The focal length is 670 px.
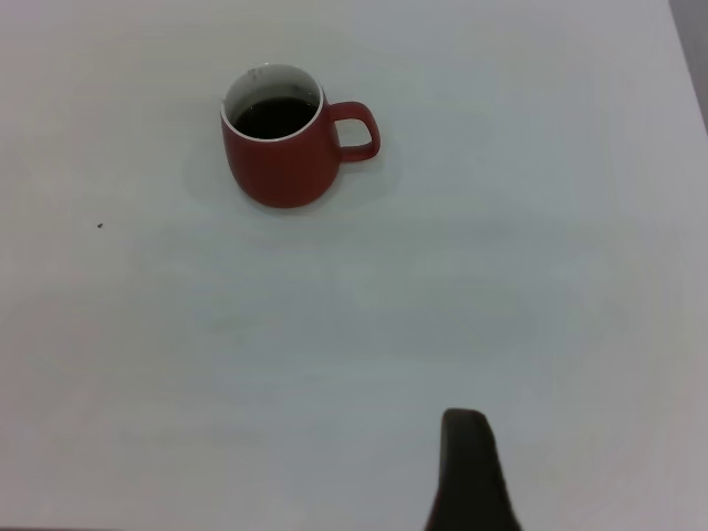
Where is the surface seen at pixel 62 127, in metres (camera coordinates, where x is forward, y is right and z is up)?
(0.629, -0.264, 0.133)

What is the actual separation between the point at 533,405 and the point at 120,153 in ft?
1.364

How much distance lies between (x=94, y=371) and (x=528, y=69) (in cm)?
47.5

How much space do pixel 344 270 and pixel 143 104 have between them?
26.4 centimetres

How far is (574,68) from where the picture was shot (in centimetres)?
65.1

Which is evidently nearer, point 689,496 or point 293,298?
point 689,496

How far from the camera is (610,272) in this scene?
0.541 metres

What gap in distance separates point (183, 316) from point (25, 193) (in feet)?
0.639

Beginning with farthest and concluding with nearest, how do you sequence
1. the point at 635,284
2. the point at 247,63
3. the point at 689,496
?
the point at 247,63 → the point at 635,284 → the point at 689,496

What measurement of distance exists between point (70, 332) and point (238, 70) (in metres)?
0.299

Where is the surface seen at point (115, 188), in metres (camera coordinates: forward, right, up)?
(0.593, -0.204, 0.073)

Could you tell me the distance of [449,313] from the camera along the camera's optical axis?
0.527m

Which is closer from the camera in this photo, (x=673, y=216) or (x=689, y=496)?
(x=689, y=496)

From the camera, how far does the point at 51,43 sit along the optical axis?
683 millimetres

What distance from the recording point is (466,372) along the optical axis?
50.3 centimetres

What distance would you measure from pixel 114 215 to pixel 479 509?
54.0 centimetres

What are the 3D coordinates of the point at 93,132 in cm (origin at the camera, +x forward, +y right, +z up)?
(62.5, -23.4, 12.8)

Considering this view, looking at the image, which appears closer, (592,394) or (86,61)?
(592,394)

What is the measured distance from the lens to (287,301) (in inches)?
21.08

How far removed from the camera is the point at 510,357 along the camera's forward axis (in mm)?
507

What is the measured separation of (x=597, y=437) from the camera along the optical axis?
1.565 feet

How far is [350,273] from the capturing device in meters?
0.546

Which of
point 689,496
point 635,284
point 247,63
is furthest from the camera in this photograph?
point 247,63
